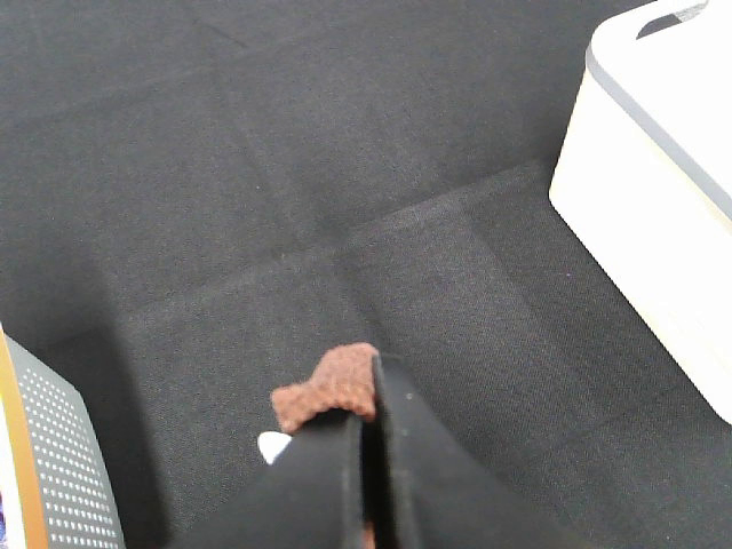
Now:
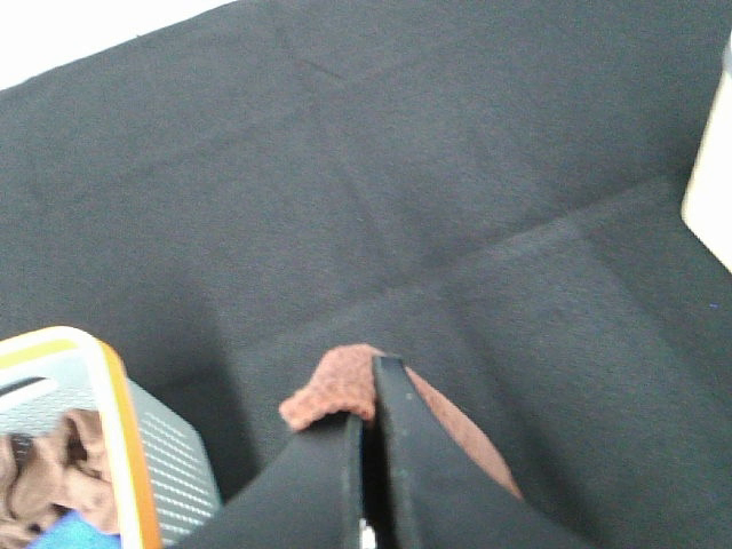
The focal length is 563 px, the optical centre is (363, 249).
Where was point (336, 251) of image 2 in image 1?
[233, 217]
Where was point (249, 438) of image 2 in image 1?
[137, 398]
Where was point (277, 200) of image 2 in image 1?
[173, 164]
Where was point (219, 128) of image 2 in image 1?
[112, 87]
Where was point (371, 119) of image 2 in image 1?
[272, 89]
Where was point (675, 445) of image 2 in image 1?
[530, 394]
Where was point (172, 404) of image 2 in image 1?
[54, 366]
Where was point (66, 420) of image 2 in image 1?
out of view
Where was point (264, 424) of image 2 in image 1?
[153, 385]
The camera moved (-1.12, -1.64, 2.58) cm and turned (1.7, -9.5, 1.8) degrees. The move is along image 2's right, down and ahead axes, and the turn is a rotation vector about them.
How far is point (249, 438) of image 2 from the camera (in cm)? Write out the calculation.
In image 1: (137, 398)
Lens distortion: small
With the camera's turn undone = (137, 398) rotated by (-1.7, 9.5, -1.8) degrees = (243, 414)
Shift in y = 414 - 438 = -24 px
Pixels from centre = 414 - 249 = 165 px
Depth = (focal length · move down - pixels from centre · move ahead) / shift = (563 · (-1.64) - 165 · 2.58) / (-24) = (-923.32 - 425.7) / (-24) = -1349.02 / (-24) = 56.2 cm
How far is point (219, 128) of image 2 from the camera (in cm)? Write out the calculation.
In image 1: (112, 87)
Lens distortion: small
With the camera's turn undone = (112, 87) rotated by (-1.7, 9.5, -1.8) degrees = (214, 120)
Shift in y = 120 - 128 = -8 px, too small to triangulate
Depth ≈ 80.3 cm
